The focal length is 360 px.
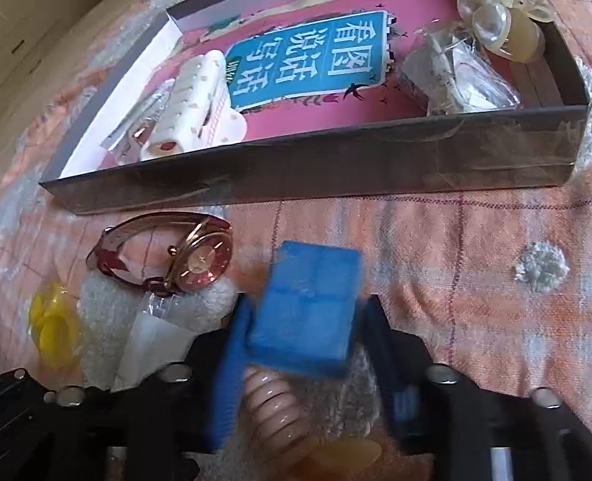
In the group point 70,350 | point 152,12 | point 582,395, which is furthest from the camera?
point 152,12

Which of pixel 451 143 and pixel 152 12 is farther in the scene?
pixel 152 12

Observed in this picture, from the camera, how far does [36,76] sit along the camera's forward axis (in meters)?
0.895

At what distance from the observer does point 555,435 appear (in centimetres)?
5.3

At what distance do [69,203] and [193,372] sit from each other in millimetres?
199

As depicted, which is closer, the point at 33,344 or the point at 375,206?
the point at 375,206

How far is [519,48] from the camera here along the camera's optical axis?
10.9 cm

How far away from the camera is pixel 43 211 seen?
266mm

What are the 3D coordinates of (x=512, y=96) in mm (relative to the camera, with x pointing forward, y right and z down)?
(104, 76, -50)

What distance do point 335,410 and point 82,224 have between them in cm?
21.0

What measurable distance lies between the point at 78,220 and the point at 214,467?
19.7 centimetres

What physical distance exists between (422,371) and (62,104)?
51.7cm

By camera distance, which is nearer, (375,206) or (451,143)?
(451,143)

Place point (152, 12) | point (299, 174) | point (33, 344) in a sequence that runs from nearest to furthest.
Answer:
point (299, 174) < point (33, 344) < point (152, 12)

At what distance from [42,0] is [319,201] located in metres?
2.685

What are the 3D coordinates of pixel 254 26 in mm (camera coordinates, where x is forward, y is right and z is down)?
(258, -35, -174)

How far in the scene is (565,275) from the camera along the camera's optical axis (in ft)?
0.309

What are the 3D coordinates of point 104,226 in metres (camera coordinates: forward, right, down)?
(0.212, -0.125, -0.008)

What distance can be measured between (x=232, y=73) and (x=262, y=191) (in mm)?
121

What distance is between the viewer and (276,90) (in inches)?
7.68

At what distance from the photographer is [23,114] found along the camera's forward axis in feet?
2.043

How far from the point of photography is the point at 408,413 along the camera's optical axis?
2.82 inches

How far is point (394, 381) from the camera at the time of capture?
8.0cm
